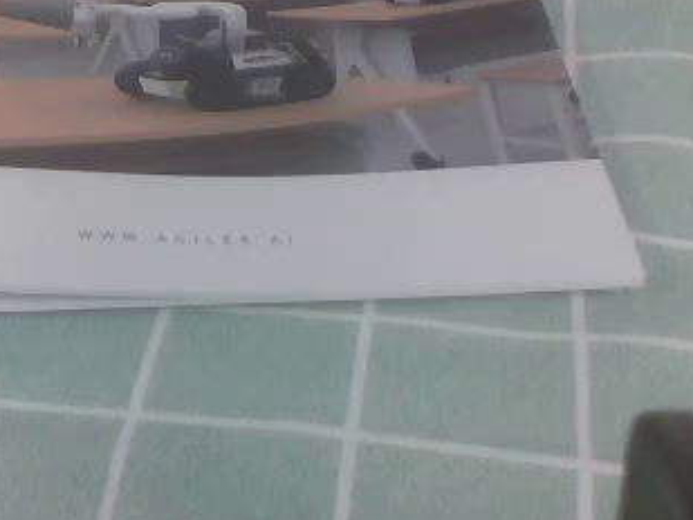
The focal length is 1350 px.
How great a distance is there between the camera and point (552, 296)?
331 millimetres

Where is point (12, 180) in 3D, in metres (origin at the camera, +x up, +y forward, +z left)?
(0.021, 0.351, 0.088)

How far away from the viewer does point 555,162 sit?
0.366m

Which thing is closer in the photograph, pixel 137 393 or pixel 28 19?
pixel 137 393

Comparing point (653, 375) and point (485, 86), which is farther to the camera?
point (485, 86)

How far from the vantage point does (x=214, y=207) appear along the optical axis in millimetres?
349

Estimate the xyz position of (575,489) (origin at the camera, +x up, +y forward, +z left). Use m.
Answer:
(-0.047, 0.287, -0.046)

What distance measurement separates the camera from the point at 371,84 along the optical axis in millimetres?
393

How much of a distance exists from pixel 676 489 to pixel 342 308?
22.3 centimetres

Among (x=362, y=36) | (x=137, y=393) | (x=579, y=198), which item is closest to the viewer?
(x=137, y=393)

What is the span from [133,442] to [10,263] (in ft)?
0.213

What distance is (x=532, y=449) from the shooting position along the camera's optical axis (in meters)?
0.294

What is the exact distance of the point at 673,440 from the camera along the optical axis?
0.112 meters

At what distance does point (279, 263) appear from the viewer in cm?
33.5

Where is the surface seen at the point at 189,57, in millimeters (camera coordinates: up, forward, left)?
(61, 402, 47)

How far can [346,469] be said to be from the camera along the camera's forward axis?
0.945 feet

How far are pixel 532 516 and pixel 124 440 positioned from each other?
0.087 m

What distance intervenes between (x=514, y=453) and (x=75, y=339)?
0.340 feet

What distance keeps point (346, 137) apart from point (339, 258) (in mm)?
50

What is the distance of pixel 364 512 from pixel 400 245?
0.272 ft

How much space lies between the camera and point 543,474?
0.290 meters

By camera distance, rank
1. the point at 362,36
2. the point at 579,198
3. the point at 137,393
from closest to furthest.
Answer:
1. the point at 137,393
2. the point at 579,198
3. the point at 362,36

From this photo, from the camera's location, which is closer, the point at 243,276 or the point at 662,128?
the point at 243,276
